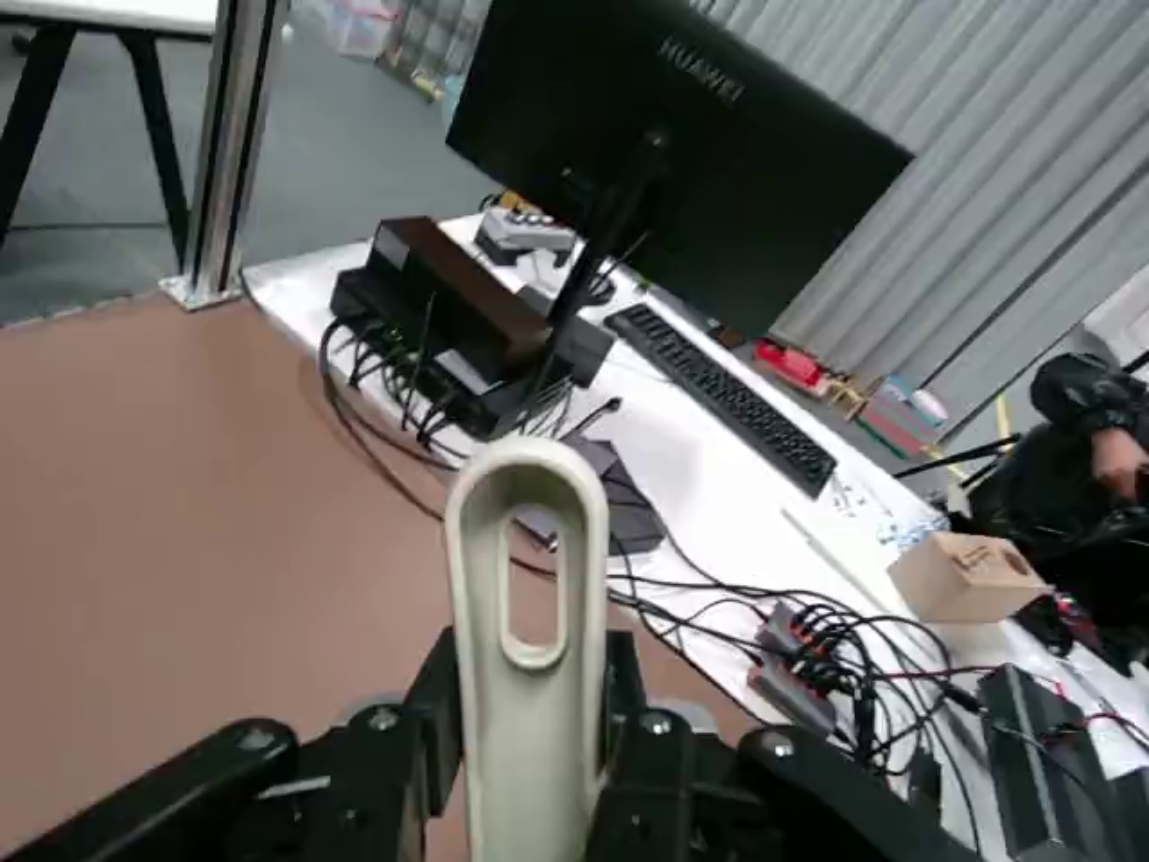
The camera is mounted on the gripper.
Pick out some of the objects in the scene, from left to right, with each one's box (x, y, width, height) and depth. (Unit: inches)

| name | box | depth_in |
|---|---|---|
| black computer monitor | [449, 0, 463, 334] | 33.2 |
| black computer mouse | [587, 277, 31, 30] | 47.7 |
| black keyboard | [605, 305, 232, 192] | 45.2 |
| cardboard box | [889, 532, 163, 91] | 37.2 |

